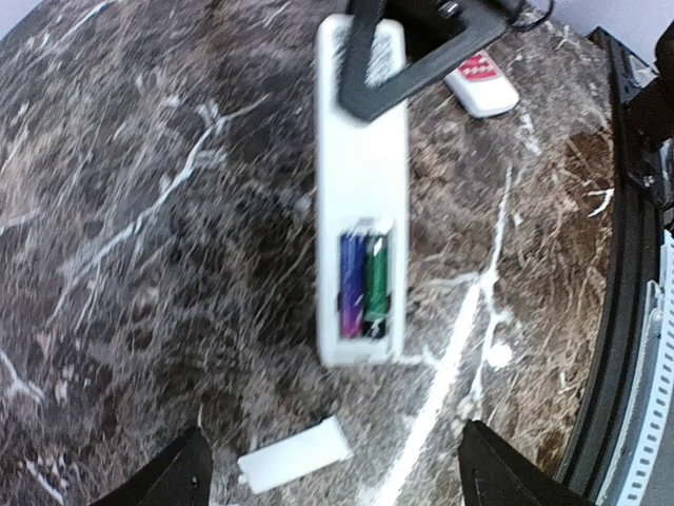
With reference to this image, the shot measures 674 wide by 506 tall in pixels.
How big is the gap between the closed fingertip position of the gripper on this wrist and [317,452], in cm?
11.1

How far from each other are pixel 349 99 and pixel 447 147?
5.89 inches

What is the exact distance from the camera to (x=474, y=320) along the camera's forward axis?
0.714 ft

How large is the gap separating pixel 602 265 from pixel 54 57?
0.549 m

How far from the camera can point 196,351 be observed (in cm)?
19.7

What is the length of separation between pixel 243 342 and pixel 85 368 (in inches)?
4.21

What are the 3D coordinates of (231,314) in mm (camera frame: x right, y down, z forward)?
(-57, 35, 205)

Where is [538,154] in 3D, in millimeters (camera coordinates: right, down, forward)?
(180, -85, 265)

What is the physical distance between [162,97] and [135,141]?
4.4 cm

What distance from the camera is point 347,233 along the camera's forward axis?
0.469 feet

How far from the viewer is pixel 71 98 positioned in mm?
241

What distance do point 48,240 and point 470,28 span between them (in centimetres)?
28.2

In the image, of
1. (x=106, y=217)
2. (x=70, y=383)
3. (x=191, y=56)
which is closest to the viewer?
(x=70, y=383)

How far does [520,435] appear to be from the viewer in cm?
19.7

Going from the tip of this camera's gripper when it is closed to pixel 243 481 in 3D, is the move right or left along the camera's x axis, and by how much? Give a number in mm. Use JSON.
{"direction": "left", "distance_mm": 50}

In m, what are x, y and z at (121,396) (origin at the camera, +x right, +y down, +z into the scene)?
(-0.125, 0.086, 0.183)

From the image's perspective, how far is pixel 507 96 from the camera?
0.262 meters

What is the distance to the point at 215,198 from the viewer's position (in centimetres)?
22.5

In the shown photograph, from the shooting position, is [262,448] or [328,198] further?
[262,448]

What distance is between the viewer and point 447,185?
24.5cm

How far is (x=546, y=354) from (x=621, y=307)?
99 millimetres

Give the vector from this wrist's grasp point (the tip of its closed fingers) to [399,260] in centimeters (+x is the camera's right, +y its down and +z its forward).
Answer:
(2.7, -5.1, 5.5)

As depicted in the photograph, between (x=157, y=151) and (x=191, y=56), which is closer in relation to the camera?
(x=157, y=151)

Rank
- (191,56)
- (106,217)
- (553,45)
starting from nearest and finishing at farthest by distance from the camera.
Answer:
(106,217)
(191,56)
(553,45)

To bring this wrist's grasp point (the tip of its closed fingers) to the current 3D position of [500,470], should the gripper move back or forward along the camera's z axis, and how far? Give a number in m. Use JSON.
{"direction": "back", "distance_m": 0.027}

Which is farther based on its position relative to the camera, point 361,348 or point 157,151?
point 157,151

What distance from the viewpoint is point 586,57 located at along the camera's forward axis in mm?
330
